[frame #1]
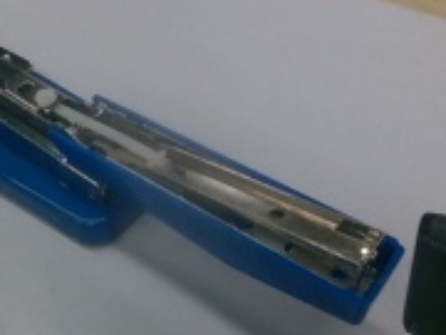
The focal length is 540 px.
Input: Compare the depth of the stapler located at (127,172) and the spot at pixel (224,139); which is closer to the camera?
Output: stapler located at (127,172)
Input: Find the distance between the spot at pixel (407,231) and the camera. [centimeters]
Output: 19.9
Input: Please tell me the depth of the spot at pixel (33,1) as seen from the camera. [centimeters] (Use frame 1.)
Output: 29.9
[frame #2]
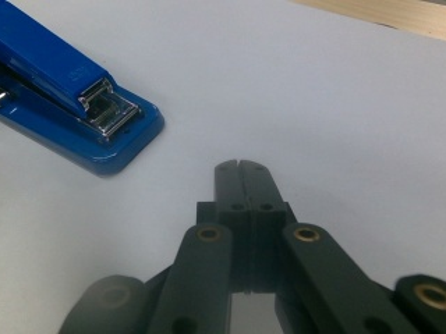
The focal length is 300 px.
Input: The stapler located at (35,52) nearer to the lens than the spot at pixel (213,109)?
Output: yes
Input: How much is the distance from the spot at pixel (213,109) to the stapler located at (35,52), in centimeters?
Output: 9.6
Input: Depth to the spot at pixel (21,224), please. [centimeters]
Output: 13.7
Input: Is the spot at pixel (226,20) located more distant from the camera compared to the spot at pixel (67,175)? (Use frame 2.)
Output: yes
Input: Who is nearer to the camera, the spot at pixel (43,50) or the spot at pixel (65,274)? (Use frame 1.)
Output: spot at pixel (65,274)
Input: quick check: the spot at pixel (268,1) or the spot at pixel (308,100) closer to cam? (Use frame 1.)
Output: spot at pixel (308,100)
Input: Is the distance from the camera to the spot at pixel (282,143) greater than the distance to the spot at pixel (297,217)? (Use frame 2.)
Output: yes
